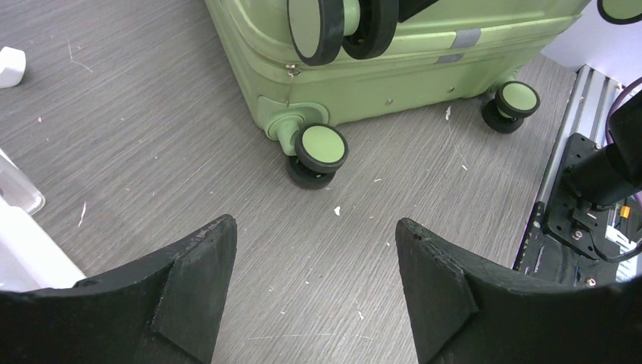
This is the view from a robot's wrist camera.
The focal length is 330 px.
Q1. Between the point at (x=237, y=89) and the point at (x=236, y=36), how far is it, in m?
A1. roughly 0.12 m

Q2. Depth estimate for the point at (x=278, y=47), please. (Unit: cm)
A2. roughly 25 cm

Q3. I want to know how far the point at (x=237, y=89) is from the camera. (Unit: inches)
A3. roughly 16 in

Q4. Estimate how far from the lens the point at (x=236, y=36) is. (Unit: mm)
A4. roughly 289 mm

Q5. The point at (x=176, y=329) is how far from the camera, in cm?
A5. roughly 9 cm

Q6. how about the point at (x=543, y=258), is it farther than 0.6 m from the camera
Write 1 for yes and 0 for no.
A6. 0

